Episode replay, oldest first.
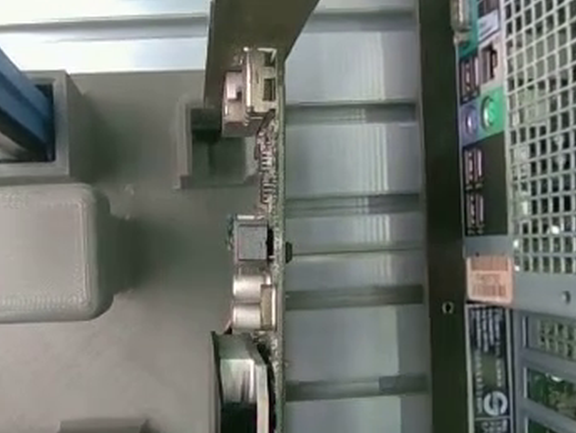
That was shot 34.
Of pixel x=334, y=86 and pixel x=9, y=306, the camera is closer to pixel x=9, y=306.
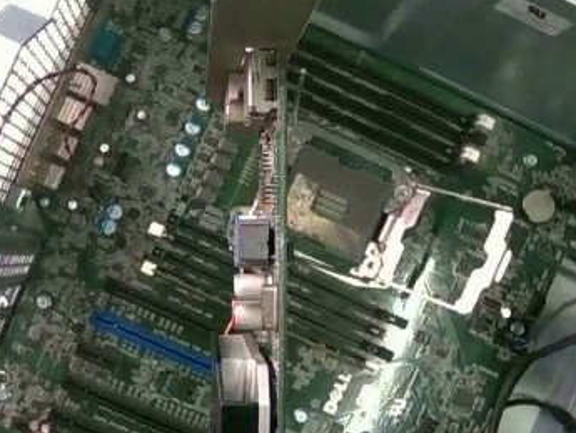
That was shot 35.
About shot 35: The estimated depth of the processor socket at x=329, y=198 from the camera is 391 mm.
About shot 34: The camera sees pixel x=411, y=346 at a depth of 293 mm.
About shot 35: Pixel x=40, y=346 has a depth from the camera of 365 mm.
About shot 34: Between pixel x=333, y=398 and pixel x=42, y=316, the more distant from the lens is pixel x=333, y=398.
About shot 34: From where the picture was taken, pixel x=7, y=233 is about 131 mm away.
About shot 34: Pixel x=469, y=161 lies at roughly 274 mm from the camera.
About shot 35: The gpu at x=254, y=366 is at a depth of 137 mm.
